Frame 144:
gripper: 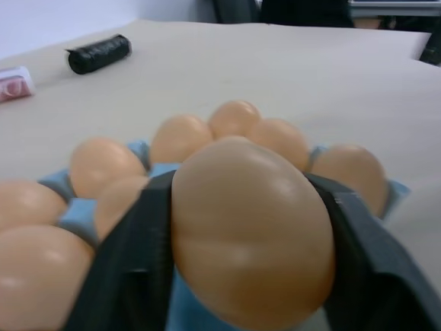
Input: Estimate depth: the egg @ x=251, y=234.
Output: It's 6.6 cm away.
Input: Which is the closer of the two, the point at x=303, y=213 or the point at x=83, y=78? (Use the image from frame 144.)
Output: The point at x=303, y=213, by the look of it.
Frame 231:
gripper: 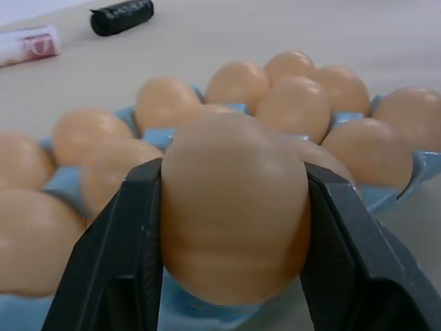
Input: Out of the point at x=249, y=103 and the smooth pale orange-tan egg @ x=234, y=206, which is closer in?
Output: It looks like the smooth pale orange-tan egg @ x=234, y=206 is nearer.
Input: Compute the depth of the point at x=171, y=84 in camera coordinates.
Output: 19.8 cm, roughly.
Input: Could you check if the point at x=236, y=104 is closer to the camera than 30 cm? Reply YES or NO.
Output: YES
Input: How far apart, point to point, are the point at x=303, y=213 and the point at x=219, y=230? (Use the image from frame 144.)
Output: It comes to 2.0 cm.
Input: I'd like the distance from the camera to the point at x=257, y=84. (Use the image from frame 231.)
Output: That's 20.5 cm.
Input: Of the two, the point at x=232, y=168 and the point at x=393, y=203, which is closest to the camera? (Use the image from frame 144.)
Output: That would be the point at x=232, y=168.
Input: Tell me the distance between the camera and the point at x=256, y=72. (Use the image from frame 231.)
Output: About 20.8 cm.
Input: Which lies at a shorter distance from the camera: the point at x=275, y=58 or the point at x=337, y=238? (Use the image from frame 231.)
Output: The point at x=337, y=238 is closest.
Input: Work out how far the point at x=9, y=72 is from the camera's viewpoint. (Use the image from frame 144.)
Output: 38.9 cm.
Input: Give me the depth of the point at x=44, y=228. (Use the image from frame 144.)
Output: About 11.8 cm.
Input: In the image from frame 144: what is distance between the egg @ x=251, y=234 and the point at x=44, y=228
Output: My estimate is 9.3 cm.
